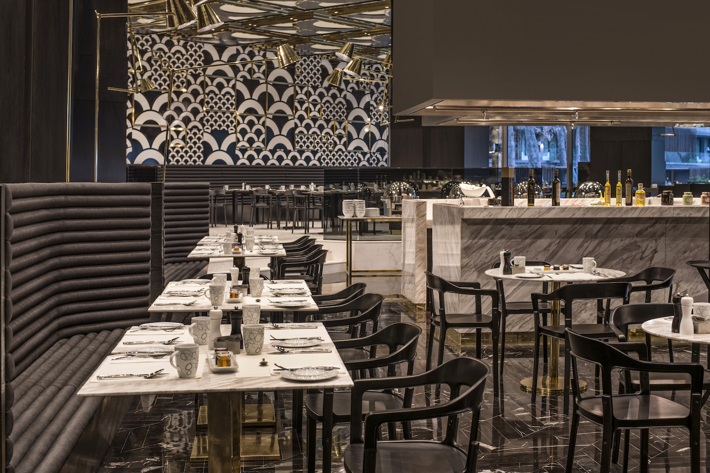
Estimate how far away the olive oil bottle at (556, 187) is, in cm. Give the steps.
Edge pixels: (557, 169), (556, 206)
Real size ≈ 31.3 cm
Size in pixels = √((557 − 556)² + (206 − 169)²) = 37 px
Focal length ≈ 980 px
Depth = focal length × real size ÷ size in pixels = 980 × 31.3 ÷ 37 = 829.0 cm
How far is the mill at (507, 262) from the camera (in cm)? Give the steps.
Edge pixels: (506, 250), (506, 274)
Real size ≈ 15.2 cm
Size in pixels = 274 − 250 = 24 px
Depth = focal length × real size ÷ size in pixels = 980 × 15.2 ÷ 24 = 620.7 cm
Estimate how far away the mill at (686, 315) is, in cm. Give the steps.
Edge pixels: (686, 295), (686, 334)
Real size ≈ 14.8 cm
Size in pixels = 334 − 295 = 39 px
Depth = focal length × real size ÷ size in pixels = 980 × 14.8 ÷ 39 = 371.9 cm
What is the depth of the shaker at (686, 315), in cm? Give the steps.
Edge pixels: (686, 295), (686, 334)
Real size ≈ 14.9 cm
Size in pixels = 334 − 295 = 39 px
Depth = focal length × real size ÷ size in pixels = 980 × 14.9 ÷ 39 = 374.4 cm
